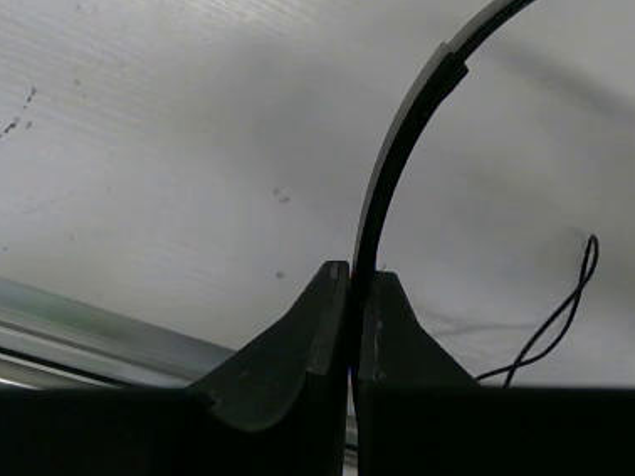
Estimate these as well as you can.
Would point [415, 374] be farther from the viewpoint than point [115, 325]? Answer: Nope.
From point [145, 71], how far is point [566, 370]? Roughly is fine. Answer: Approximately 27 cm.
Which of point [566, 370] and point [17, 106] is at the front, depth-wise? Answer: Point [17, 106].
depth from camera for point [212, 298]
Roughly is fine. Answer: Approximately 33 cm.
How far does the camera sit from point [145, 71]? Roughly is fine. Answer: Approximately 30 cm.
